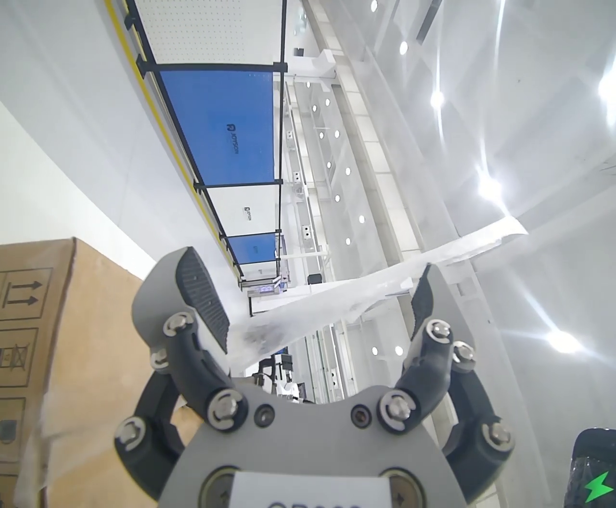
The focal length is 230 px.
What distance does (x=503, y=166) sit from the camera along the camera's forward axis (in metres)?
4.787

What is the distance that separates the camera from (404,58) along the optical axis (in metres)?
6.821

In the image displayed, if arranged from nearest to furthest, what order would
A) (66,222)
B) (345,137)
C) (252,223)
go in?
1. (66,222)
2. (252,223)
3. (345,137)

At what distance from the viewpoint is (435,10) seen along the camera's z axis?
5.342m

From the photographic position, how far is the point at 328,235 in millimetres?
9449

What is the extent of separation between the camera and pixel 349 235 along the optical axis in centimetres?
961.0

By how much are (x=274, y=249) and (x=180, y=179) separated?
283.2 cm

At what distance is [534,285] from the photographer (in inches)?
176.45

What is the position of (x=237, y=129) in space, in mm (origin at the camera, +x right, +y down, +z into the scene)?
(-807, -1322, 2395)

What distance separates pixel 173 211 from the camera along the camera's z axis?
2288 millimetres

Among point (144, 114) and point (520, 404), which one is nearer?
point (144, 114)

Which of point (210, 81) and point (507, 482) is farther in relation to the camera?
point (507, 482)

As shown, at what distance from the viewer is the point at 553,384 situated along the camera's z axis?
4.141 m

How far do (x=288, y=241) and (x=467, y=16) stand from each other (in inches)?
305.24

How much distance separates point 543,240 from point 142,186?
627.7 cm

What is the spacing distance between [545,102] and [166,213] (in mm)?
6160

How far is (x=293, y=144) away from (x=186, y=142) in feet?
23.904

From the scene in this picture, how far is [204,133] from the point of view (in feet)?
7.744

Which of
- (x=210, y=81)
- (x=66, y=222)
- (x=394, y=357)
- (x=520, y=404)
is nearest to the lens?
(x=66, y=222)

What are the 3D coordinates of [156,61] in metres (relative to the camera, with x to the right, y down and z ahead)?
(-1.261, -1.535, 1.702)

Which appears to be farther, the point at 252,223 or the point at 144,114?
the point at 252,223

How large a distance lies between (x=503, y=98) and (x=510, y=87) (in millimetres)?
257

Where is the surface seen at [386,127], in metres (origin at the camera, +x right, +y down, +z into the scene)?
(2.566, -4.473, 8.017)
